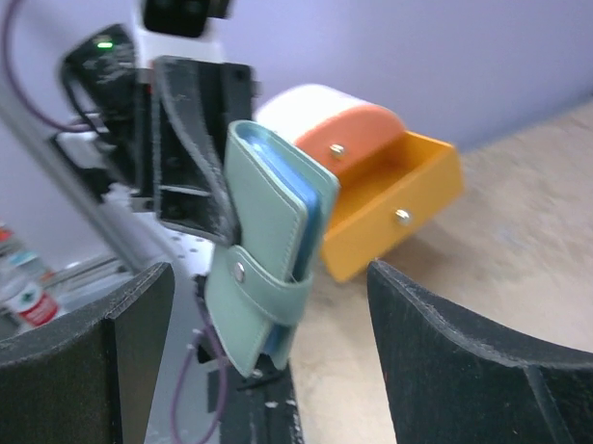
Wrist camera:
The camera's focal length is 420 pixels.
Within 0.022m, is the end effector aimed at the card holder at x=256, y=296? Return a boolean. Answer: False
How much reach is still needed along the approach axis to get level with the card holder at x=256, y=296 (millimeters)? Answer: Roughly 12mm.
